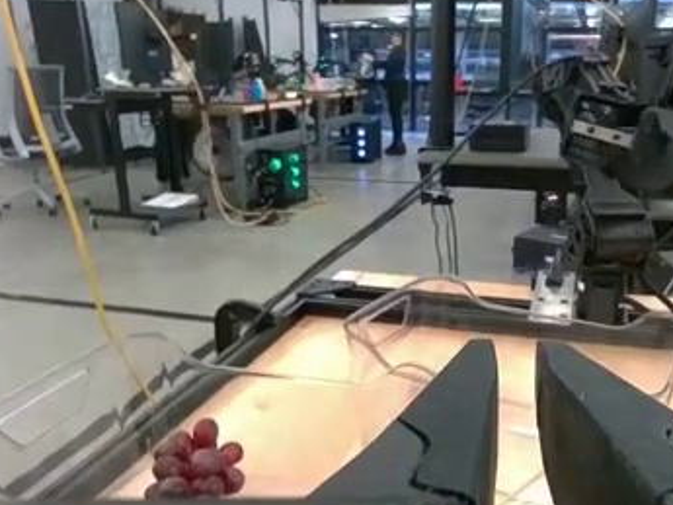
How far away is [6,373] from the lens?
275.7 cm

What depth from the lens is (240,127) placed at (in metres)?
4.999

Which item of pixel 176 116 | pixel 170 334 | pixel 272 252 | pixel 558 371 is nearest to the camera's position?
pixel 558 371

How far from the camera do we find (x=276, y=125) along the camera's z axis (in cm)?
544.1

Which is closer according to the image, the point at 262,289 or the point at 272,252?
the point at 262,289

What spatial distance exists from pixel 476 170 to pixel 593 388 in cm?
113.5

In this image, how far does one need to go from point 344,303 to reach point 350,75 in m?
5.288

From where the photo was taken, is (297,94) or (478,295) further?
(297,94)

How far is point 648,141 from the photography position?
441 mm

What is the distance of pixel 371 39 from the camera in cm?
577.7

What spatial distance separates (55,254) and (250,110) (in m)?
1.666

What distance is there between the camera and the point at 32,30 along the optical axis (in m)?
5.446

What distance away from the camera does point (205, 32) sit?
5081 millimetres

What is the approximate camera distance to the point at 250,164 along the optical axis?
5105 millimetres

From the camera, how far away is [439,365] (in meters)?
0.664

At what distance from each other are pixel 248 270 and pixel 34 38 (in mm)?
3036

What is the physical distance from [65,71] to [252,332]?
5.147 m

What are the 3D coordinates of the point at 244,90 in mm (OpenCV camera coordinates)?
(-688, -1258, 5105)

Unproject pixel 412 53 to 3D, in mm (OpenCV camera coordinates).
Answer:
(685, -1784, 5626)

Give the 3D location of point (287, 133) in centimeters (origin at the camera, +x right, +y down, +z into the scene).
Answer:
(-37.8, -97.4, 532.3)

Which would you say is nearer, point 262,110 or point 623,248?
point 623,248

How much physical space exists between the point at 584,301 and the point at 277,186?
14.860 feet

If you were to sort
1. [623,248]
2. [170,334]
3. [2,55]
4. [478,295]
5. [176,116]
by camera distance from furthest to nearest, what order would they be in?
[2,55] > [176,116] > [170,334] > [478,295] > [623,248]
